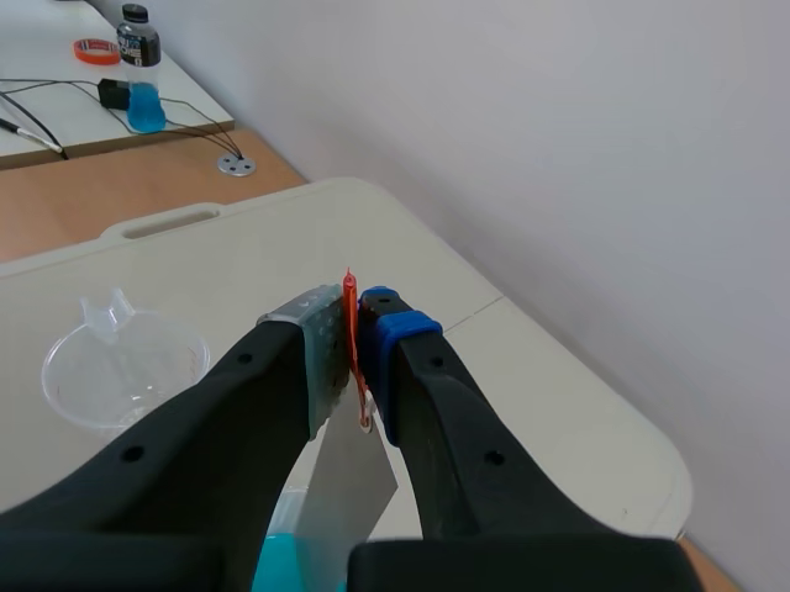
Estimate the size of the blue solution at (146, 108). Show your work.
Real size ≈ 9.3 cm
Endpoints: (146, 83), (146, 132)
Size in pixels = 132 − 83 = 49 px
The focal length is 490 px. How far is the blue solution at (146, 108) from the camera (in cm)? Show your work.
Distance = focal length × real size / size in pixels = 490 × 9.3 / 49 = 93.0 cm
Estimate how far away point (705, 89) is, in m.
0.473
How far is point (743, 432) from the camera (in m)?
0.569
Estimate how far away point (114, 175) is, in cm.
86.9
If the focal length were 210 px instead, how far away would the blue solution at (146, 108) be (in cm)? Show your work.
Distance = focal length × real size / size in pixels = 210 × 9.3 / 49 = 39.9 cm
